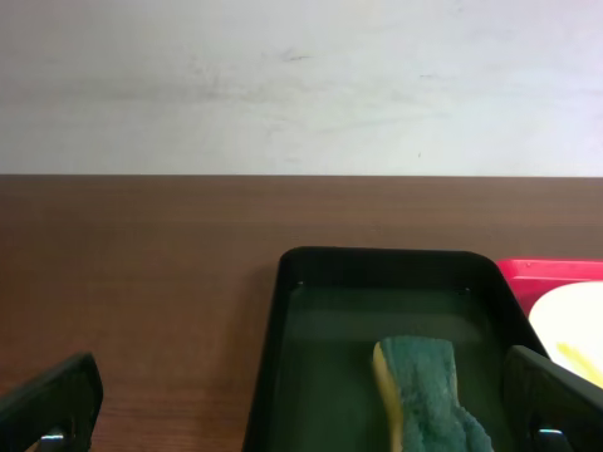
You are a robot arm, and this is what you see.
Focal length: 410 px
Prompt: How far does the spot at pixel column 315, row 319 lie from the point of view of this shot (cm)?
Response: The spot at pixel column 315, row 319 sits about 35 centimetres away.

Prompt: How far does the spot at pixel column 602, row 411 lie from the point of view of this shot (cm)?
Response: The spot at pixel column 602, row 411 sits about 6 centimetres away.

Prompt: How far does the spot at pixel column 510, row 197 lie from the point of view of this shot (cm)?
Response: The spot at pixel column 510, row 197 sits about 56 centimetres away.

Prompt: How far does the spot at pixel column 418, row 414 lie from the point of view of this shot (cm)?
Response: The spot at pixel column 418, row 414 sits about 24 centimetres away.

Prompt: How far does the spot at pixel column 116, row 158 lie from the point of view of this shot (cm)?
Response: The spot at pixel column 116, row 158 sits about 63 centimetres away.

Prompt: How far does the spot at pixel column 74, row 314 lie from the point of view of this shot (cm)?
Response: The spot at pixel column 74, row 314 sits about 36 centimetres away.

